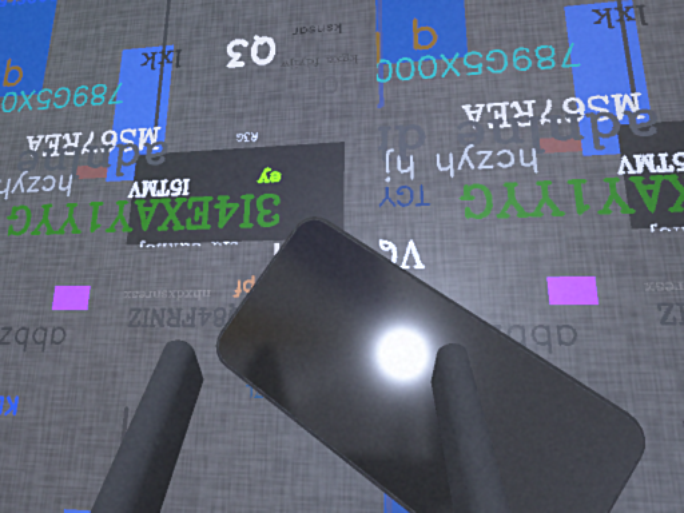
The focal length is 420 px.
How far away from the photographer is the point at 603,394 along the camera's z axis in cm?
15.6

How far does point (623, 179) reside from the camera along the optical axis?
17.1 centimetres

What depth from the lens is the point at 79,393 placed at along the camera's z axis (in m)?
0.18

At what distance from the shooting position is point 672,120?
0.569ft

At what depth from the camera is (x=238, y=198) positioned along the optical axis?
0.632 feet

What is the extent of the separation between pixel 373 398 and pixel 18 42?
0.26m

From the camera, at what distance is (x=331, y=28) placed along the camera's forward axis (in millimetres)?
205

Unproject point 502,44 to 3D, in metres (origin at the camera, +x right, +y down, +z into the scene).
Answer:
(0.073, -0.095, 0.191)

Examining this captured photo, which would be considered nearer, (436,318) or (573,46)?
(436,318)

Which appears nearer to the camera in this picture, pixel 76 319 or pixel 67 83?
pixel 76 319

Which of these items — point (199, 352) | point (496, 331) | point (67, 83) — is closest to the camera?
point (496, 331)

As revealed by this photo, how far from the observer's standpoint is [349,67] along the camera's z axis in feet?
0.65

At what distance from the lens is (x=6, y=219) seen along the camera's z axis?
20.7cm

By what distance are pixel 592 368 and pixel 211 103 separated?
20.0 centimetres

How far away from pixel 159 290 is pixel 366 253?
0.09 m

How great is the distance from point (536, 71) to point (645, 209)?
0.07 meters

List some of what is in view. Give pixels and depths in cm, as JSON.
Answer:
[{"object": "phone", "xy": [373, 373], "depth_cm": 16.1}]

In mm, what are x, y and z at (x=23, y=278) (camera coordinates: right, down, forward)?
(-150, 10, 199)
